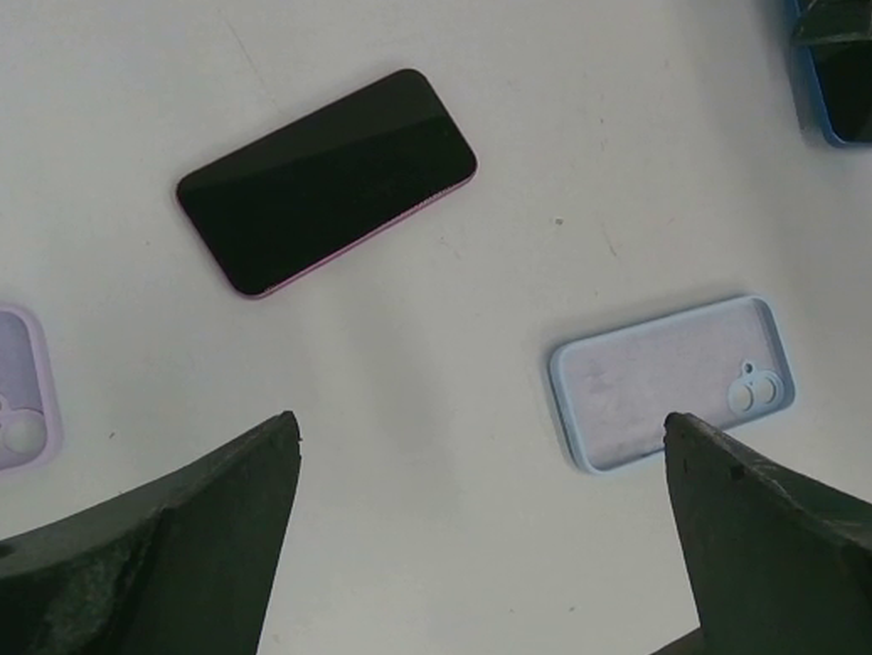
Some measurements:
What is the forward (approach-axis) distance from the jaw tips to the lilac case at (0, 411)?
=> Close to 3.3 in.
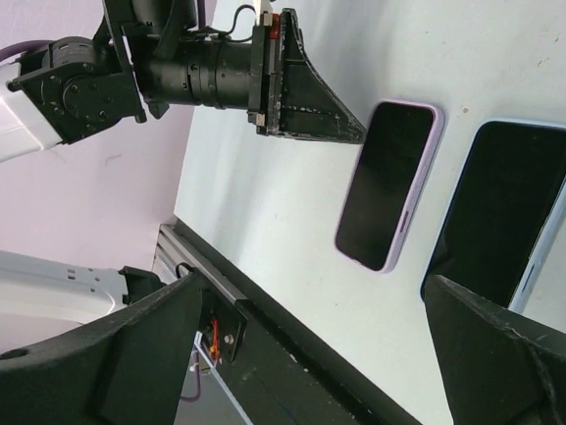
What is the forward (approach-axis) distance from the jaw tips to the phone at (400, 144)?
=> Close to 7.4 in.
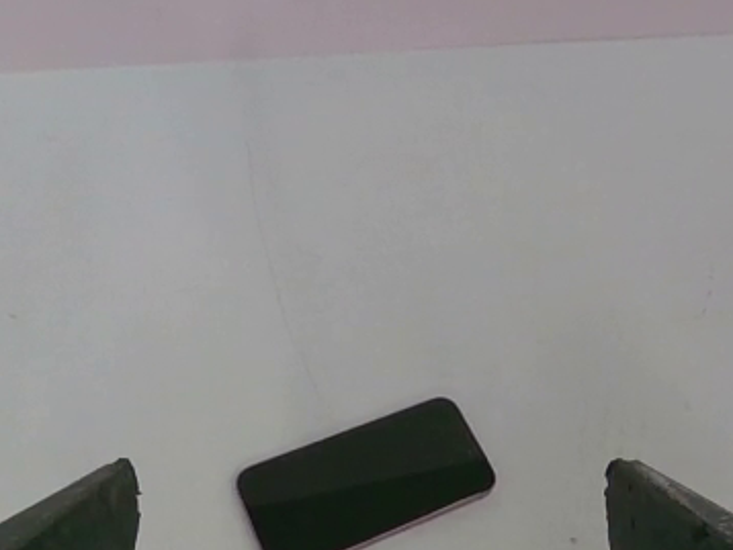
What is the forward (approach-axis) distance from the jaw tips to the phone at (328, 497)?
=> Close to 6.6 in.
